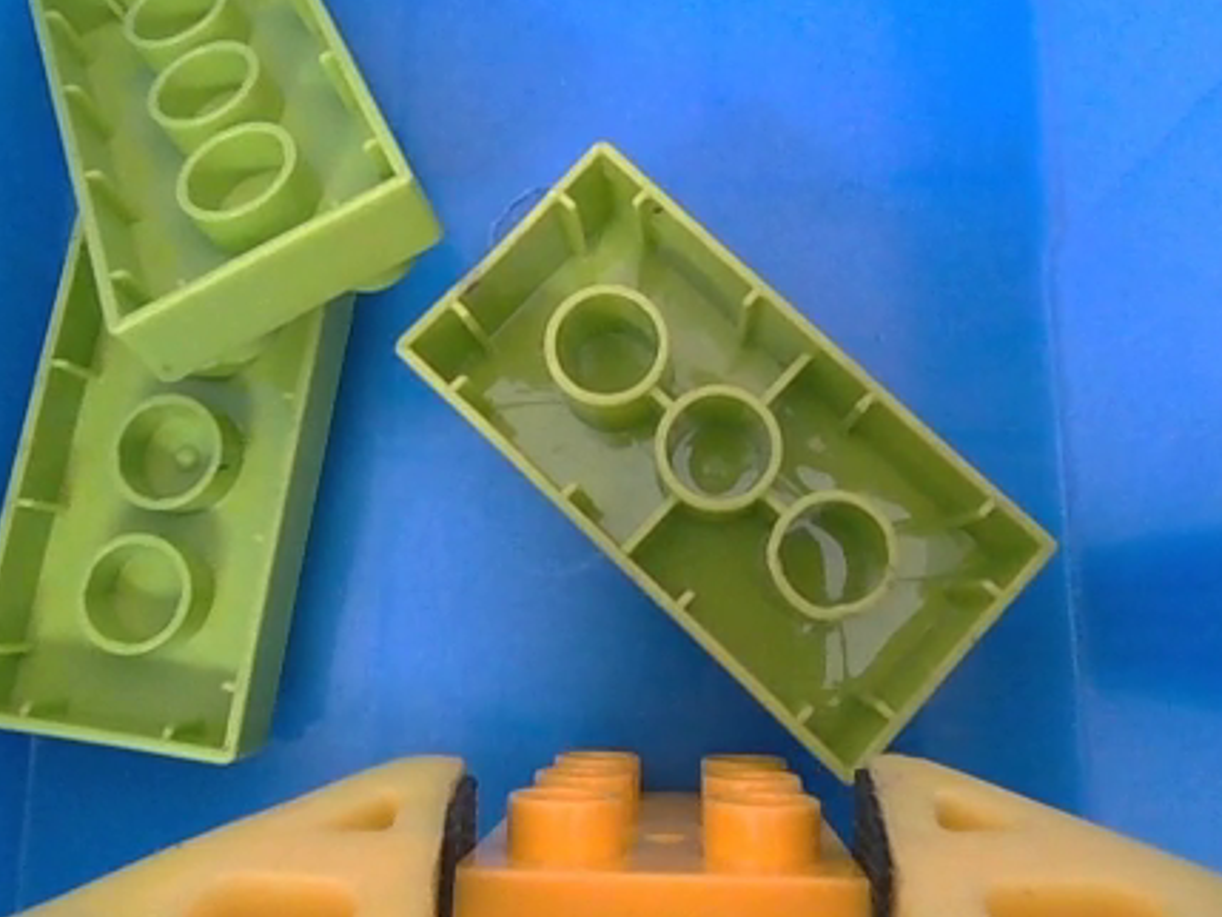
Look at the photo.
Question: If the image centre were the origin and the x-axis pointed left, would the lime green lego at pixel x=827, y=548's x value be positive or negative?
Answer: negative

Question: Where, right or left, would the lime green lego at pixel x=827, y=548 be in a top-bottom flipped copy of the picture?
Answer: right

